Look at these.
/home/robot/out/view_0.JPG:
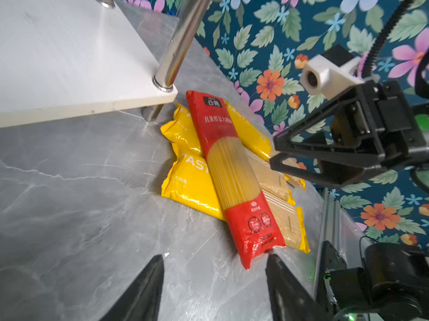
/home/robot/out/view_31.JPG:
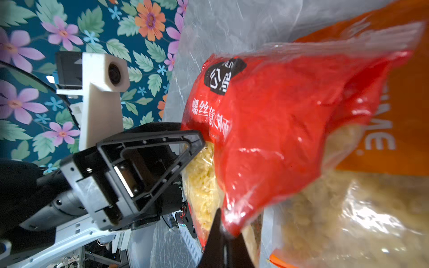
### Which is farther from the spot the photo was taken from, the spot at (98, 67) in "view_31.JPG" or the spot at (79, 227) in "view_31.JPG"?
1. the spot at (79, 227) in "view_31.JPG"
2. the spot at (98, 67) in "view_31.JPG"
1

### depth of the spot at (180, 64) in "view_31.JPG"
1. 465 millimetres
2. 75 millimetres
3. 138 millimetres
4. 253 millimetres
1

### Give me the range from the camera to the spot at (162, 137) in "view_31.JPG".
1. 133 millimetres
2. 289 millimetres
1

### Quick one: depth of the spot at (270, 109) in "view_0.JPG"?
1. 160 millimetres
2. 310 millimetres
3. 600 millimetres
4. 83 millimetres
3

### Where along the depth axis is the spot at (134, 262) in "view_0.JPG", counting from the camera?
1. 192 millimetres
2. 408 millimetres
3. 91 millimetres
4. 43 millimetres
1

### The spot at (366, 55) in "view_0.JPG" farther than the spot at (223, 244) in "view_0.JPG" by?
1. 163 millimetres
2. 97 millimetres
1

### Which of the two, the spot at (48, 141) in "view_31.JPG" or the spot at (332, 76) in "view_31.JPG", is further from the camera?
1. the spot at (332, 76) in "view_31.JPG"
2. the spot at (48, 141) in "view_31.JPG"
2

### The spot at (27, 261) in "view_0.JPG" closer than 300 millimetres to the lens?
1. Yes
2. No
1

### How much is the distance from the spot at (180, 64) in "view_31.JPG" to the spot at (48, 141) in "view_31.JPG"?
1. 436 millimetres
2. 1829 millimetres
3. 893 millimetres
1

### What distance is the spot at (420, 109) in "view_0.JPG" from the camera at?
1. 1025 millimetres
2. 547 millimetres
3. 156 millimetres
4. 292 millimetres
3

